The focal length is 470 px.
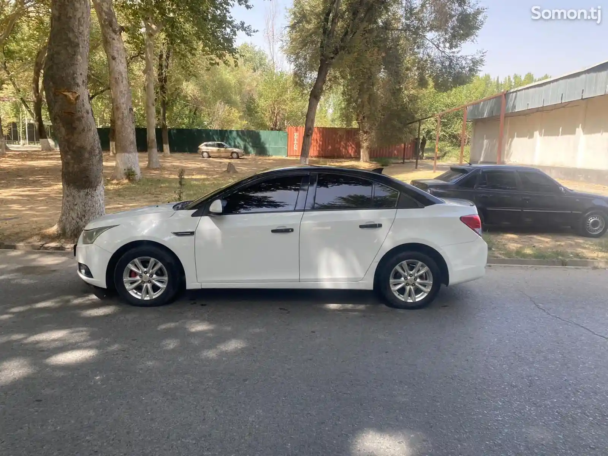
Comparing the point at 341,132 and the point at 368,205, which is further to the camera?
the point at 341,132

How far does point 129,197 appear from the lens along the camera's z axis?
45.5 ft

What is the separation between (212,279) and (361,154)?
29.4 metres

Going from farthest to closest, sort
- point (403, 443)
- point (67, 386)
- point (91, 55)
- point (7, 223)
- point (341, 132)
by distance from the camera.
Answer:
point (341, 132)
point (91, 55)
point (7, 223)
point (67, 386)
point (403, 443)

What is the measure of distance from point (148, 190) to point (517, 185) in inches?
435

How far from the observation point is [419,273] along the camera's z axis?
5.47m

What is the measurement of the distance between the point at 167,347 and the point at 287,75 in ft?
148

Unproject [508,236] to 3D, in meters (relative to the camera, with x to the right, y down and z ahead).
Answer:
(4.38, 0.17, 10.09)

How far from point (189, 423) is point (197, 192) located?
12842mm

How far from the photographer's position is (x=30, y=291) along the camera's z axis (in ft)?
19.5

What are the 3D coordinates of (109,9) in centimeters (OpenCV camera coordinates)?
(-608, -682, 1475)

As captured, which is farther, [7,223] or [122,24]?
[122,24]

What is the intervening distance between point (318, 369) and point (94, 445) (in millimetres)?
1799

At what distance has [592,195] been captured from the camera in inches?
391

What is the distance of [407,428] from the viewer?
3197mm

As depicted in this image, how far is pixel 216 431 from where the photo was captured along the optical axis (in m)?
3.11

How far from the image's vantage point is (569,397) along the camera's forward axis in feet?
12.0

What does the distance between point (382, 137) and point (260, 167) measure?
8.22 meters

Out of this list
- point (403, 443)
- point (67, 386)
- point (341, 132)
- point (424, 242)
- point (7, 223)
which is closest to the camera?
point (403, 443)

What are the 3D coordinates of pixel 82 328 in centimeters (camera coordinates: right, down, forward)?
(-224, 101, 476)

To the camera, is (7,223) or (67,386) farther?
(7,223)

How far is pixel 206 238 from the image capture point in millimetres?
5277

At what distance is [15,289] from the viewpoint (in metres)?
6.01
